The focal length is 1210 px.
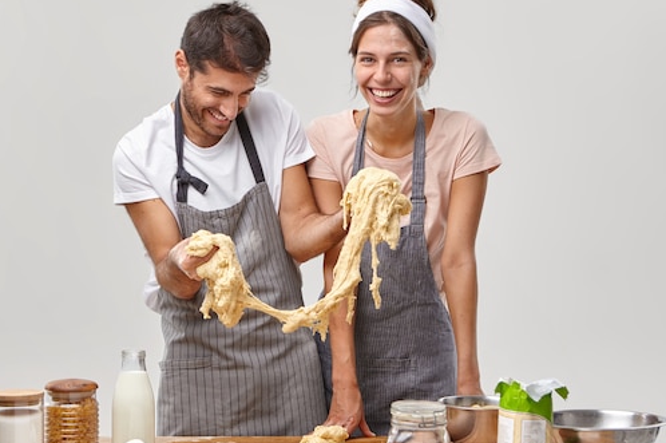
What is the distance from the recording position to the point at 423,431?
10.5 feet

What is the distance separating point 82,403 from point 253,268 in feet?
3.42

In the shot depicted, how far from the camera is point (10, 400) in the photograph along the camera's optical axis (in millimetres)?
3240

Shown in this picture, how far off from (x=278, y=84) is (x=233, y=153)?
234 centimetres

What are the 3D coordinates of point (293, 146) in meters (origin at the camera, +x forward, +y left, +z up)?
(4.33, 0.14, 0.27)

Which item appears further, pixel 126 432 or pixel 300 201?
pixel 300 201

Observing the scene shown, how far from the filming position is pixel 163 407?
14.4ft

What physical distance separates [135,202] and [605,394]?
10.6 feet

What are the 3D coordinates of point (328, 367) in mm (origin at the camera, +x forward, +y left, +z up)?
(4466, 17, -539)

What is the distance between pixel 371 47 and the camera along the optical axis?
163 inches

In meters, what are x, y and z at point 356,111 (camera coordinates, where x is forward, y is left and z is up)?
(4.53, -0.09, 0.41)

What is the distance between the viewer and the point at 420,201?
4.31 m

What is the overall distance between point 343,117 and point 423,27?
49 cm

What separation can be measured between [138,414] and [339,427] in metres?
0.66

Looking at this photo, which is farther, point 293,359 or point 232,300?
point 293,359

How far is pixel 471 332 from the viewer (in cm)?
426

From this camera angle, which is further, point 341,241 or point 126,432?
point 341,241

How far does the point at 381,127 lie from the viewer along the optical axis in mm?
4329

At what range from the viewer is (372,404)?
4.40 metres

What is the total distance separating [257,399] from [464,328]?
0.78 m

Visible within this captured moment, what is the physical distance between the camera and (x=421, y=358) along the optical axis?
4.42 metres
